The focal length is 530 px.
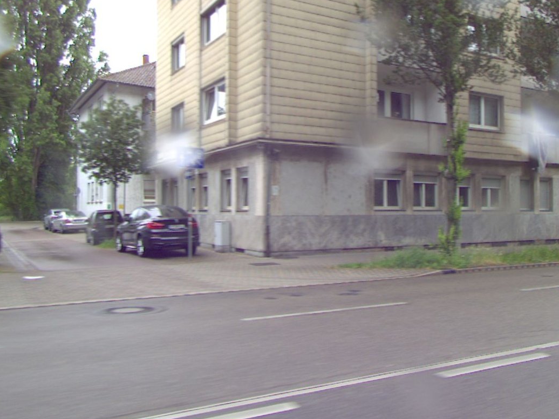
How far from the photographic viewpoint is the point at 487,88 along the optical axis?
21.2m

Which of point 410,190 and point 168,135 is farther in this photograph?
point 168,135

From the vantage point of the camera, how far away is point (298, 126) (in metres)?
17.1

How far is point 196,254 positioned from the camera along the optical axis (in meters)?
16.2

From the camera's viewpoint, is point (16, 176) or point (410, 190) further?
point (16, 176)

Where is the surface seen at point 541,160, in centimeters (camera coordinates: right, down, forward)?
(1145, -206, 2322)

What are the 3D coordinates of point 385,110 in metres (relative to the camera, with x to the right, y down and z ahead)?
(4.03, -3.62, 20.18)

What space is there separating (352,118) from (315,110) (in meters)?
1.58

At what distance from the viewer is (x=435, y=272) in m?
12.7

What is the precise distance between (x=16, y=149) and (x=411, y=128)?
4482 cm

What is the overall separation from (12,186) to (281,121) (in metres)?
46.1

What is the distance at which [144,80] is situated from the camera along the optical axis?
3731cm

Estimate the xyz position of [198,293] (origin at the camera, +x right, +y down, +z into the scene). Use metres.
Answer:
(-1.50, 1.50, 9.91)

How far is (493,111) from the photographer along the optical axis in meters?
21.7

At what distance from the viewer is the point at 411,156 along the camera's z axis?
1958 cm

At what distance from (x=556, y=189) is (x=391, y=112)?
860cm

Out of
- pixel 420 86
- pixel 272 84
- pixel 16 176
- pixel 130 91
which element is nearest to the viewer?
pixel 272 84

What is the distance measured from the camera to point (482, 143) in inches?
828

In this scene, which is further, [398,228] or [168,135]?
[168,135]

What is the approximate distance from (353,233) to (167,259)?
253 inches

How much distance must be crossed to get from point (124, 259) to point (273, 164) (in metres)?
5.23

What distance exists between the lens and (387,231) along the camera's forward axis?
747 inches

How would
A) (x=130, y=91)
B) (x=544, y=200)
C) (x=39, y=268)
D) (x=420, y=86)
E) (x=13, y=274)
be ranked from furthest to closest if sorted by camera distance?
(x=130, y=91)
(x=544, y=200)
(x=420, y=86)
(x=39, y=268)
(x=13, y=274)
